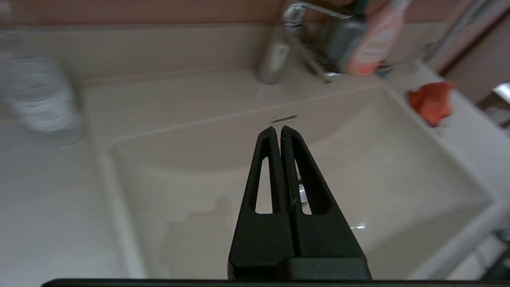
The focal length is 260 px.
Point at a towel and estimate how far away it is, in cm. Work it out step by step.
Position in the image: (430, 101)
Edges: (426, 83), (441, 121)
Size in the image = √((441 − 426)² + (121 − 83)²) = 41 px
Real size ≈ 10.3 cm
Distance from the camera = focal length × real size / size in the image = 260 × 10.3 / 41 = 65.3 cm
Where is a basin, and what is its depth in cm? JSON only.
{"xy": [191, 179], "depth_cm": 44.3}
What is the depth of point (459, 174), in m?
0.501
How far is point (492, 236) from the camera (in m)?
0.457
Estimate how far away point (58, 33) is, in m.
0.316
